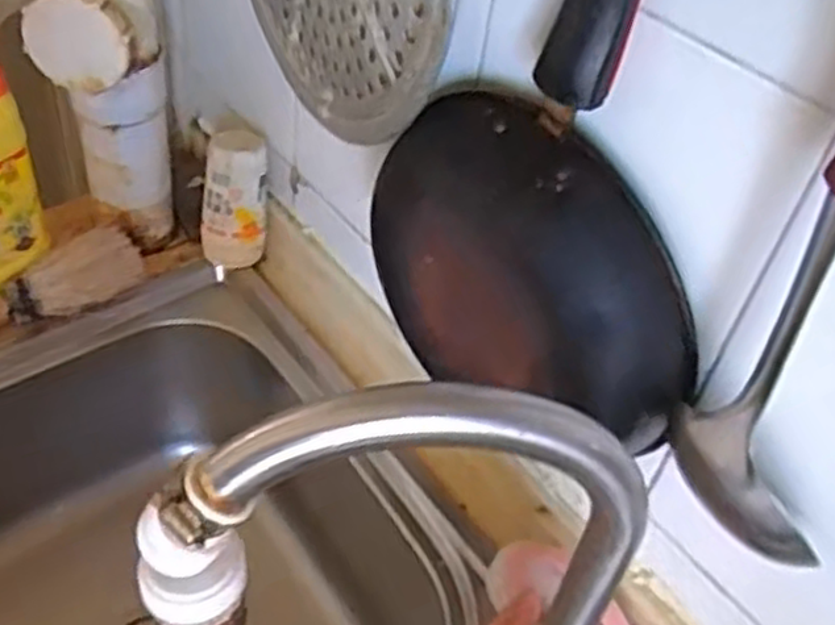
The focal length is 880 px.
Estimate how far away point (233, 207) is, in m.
0.769
